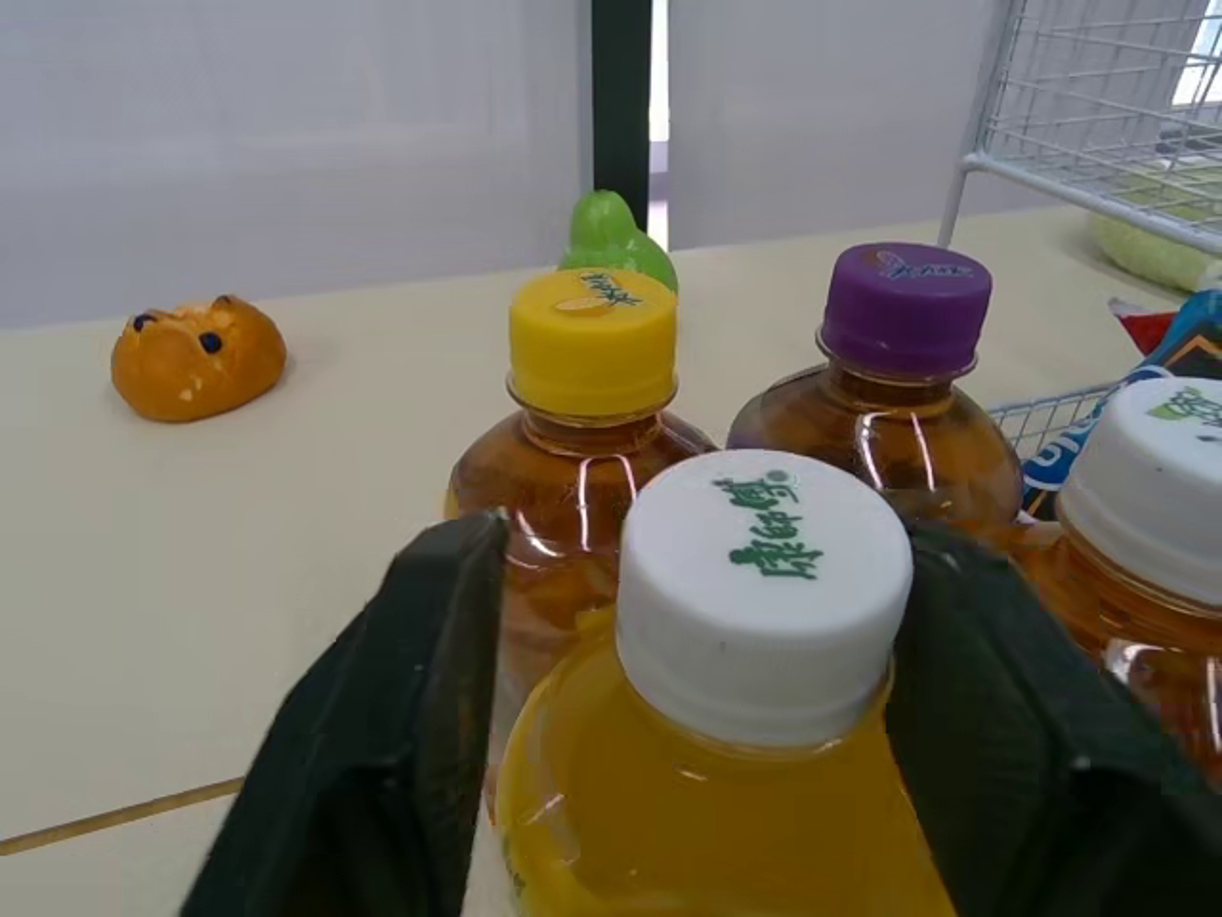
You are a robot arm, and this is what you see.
Need depth of the yellow cap at (592,329) from the camera. -> 0.119 m
Give an estimate of the distance between the green pear-shaped toy at (604,237) and the yellow-capped bottle at (697,765). -> 0.386 m
the yellow cap at (592,329), width -> 0.028 m
